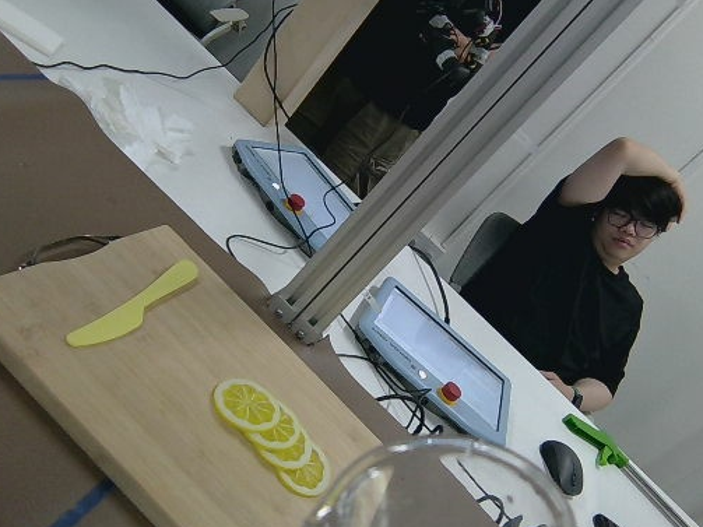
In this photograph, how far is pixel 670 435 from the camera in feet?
8.40

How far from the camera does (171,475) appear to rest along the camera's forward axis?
0.47 meters

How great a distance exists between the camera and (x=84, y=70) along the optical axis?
1033mm

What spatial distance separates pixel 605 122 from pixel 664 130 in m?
0.20

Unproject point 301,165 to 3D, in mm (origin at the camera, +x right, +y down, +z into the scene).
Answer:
(-96, -188, 1245)

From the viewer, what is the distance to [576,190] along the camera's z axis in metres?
1.67

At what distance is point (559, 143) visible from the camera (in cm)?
238.4

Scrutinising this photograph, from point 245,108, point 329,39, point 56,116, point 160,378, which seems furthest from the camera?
point 245,108

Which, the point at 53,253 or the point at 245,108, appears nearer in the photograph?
the point at 53,253

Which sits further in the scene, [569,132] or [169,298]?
[569,132]

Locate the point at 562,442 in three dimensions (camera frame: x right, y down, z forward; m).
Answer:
(0.399, 0.338, 1.203)

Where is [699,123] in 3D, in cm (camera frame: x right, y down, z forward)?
(122.1, -49.1, 220.7)

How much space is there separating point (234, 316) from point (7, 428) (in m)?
0.24

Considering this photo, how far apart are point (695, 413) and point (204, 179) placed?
7.507 ft

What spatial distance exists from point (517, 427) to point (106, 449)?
2.737ft

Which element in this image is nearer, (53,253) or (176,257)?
(53,253)

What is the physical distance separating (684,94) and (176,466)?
227.5 cm

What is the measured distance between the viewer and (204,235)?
72.8 cm

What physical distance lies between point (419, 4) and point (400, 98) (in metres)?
0.29

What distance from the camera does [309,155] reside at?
51.41 inches

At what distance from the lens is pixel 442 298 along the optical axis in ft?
4.31

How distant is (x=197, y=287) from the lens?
630mm

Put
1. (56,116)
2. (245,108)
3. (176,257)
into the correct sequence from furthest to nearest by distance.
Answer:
(245,108) → (56,116) → (176,257)
